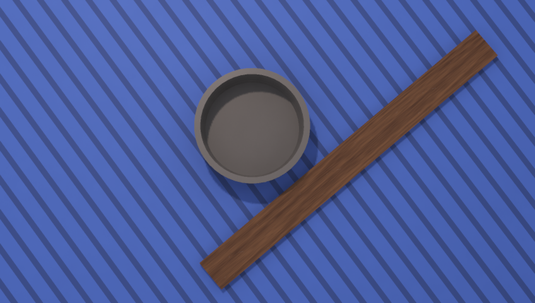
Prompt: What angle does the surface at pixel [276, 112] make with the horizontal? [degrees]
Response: Approximately 0 degrees

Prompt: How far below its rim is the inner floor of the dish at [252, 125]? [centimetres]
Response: Approximately 2.2 centimetres

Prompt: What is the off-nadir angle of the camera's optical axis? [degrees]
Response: Approximately 4 degrees

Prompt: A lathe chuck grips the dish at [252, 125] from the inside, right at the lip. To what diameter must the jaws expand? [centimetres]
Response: Approximately 6.5 centimetres

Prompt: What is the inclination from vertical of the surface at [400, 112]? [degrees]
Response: Approximately 90 degrees

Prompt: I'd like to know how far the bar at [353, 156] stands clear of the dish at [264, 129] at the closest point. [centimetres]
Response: Approximately 1.0 centimetres

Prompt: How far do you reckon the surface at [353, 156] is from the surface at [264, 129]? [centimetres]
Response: Approximately 6.0 centimetres

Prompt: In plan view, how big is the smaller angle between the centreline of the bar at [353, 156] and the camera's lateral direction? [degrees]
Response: Approximately 40 degrees

